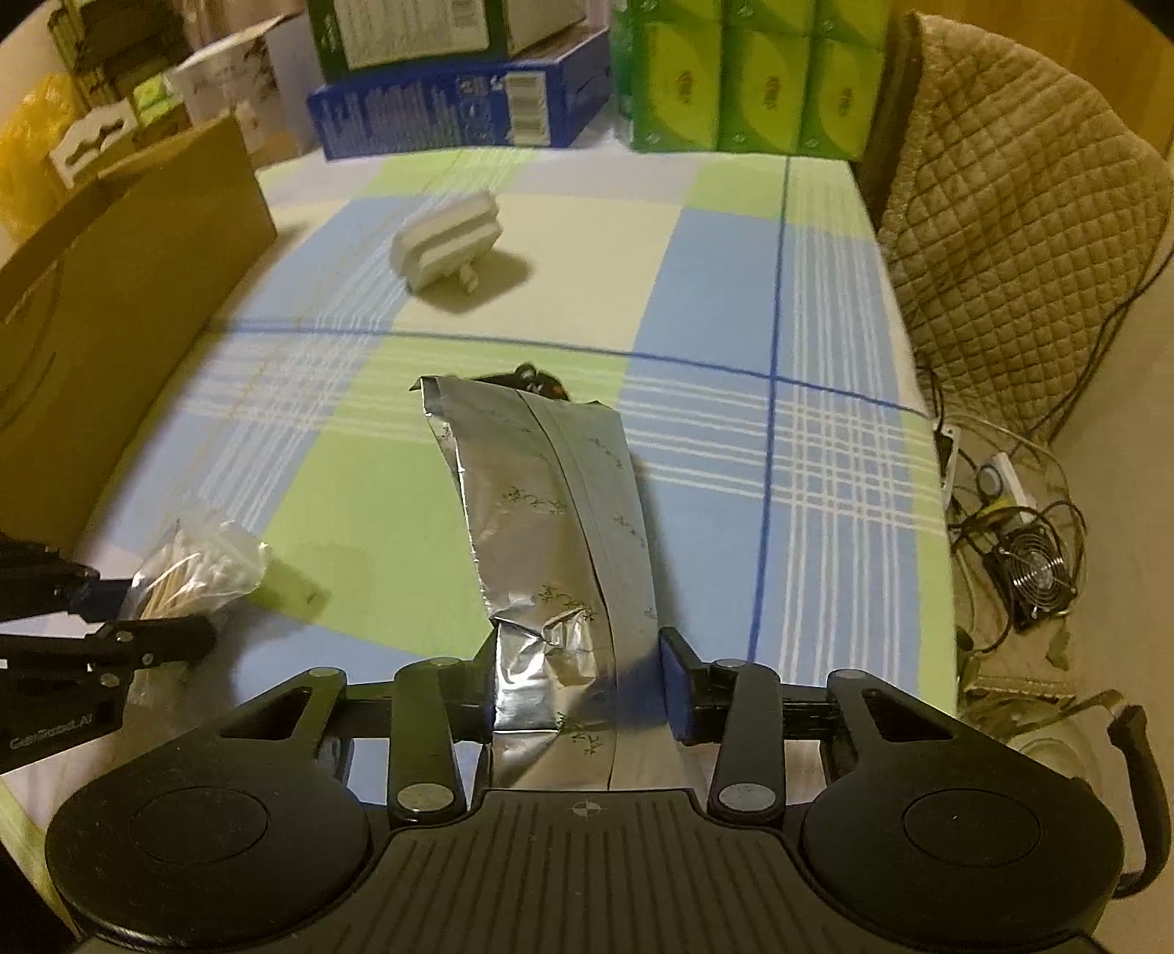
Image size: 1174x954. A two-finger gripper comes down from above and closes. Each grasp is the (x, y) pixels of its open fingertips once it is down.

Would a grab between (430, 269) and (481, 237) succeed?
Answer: No

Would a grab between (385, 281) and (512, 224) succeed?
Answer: Yes

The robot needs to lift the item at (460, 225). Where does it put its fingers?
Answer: [[382, 274], [516, 235]]

